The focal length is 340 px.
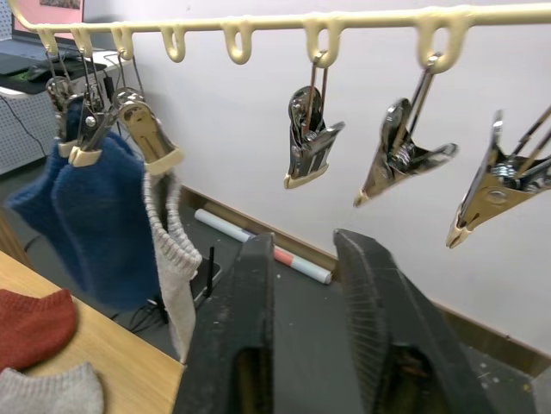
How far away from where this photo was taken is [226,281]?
0.074 metres

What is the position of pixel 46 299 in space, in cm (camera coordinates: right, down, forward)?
(-22.0, 9.0, 31.3)

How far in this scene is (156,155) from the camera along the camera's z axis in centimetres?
19.5

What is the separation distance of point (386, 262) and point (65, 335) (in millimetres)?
318

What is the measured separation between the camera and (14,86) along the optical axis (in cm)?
81.8

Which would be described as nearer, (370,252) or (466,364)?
(466,364)

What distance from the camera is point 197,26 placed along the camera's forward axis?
0.145m

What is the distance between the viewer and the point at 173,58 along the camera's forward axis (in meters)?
0.161

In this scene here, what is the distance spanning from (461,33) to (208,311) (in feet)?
0.372

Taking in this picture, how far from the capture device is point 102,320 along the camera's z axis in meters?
0.312

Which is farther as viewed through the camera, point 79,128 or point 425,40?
point 79,128

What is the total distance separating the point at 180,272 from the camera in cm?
20.8

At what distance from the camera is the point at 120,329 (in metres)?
0.308

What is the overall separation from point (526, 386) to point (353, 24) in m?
1.268

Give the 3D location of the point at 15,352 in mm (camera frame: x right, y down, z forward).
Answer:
(-220, 123, 276)

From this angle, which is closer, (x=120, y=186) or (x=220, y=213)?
(x=120, y=186)

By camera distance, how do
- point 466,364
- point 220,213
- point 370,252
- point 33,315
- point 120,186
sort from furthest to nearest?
1. point 220,213
2. point 33,315
3. point 120,186
4. point 370,252
5. point 466,364

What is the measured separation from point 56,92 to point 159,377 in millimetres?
227

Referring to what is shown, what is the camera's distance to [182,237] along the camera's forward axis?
206 mm

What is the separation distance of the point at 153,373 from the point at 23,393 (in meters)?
0.094

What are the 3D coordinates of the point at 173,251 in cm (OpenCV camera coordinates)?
(-6.3, 2.8, 20.2)

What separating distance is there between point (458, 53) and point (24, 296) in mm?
385

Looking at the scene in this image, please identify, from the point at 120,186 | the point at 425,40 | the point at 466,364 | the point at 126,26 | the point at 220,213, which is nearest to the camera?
the point at 466,364
